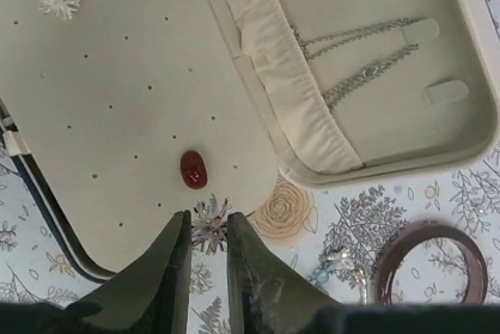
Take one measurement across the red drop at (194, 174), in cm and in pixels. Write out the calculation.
Actual size ~ 1.8 cm
Edges: (194, 151), (194, 188)
Size in pixels = 188 - 151 = 37 px
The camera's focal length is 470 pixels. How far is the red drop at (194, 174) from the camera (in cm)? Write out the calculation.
Depth = focal length * actual size / size in pixels = 470 * 1.8 / 37 = 22.9 cm
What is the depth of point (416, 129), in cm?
19.1
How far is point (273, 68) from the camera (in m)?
0.22
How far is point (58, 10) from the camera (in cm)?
20.4
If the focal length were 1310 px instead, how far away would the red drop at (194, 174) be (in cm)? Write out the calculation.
Depth = focal length * actual size / size in pixels = 1310 * 1.8 / 37 = 63.7 cm
